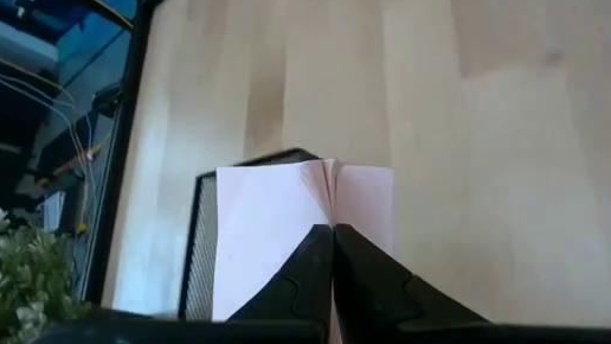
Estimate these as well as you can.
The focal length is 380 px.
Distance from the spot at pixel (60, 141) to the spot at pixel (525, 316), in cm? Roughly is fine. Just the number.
393
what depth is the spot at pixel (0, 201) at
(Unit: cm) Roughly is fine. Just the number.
307
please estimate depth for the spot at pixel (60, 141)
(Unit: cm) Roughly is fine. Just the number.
333
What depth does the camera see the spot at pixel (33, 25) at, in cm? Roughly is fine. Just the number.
368
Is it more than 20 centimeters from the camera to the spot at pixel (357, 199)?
No
